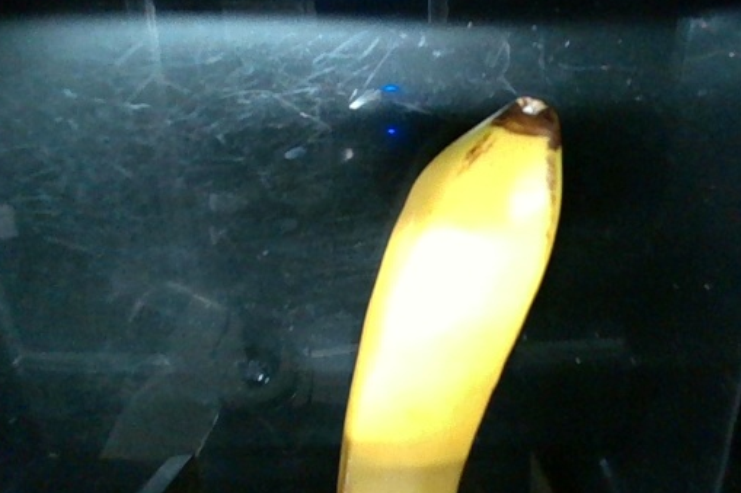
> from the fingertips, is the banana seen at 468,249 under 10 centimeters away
Yes.
